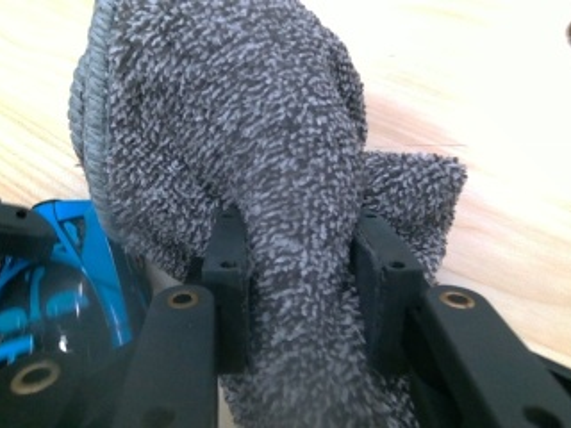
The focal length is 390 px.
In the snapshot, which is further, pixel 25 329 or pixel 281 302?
pixel 25 329

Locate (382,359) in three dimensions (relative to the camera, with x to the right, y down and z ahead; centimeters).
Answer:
(1.9, 2.8, 7.6)

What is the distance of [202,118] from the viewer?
3.45 inches

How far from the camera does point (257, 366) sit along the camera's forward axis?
74mm

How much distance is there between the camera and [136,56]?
0.086m

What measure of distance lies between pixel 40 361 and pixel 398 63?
7.86 inches

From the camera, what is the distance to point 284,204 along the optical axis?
82mm

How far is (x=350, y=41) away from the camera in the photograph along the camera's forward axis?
8.22 inches

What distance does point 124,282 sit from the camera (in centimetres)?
12.9

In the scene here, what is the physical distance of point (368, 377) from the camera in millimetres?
75

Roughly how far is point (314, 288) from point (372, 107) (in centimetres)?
13.4

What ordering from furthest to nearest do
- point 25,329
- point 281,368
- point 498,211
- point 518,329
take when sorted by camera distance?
point 498,211 → point 518,329 → point 25,329 → point 281,368

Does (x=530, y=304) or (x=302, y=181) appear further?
(x=530, y=304)

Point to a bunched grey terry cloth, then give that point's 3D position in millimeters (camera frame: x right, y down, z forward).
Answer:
[241,134], at (-10, -18, 86)

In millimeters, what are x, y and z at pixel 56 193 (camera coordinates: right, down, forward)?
(-105, -9, 170)

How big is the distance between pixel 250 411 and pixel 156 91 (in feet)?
0.236

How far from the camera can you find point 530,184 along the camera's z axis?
0.168 meters

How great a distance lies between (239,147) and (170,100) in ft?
0.066
